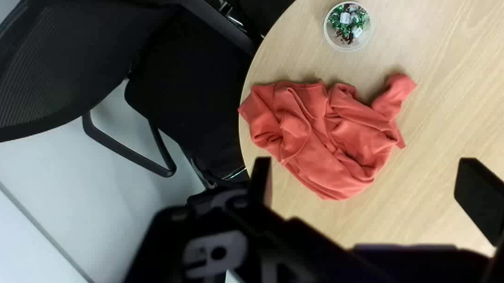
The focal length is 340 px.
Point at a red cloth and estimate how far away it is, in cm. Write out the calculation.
Location: (324, 135)
Opposite edges: (255, 144), (401, 134)
Apparent size = √((401 − 255)² + (144 − 134)²) = 146 px
True size ≈ 34.6 cm
Distance = focal length × true size / apparent size = 340 × 34.6 / 146 = 80.6 cm
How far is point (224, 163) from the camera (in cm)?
126.5
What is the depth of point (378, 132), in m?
0.787
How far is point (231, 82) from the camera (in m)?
1.113
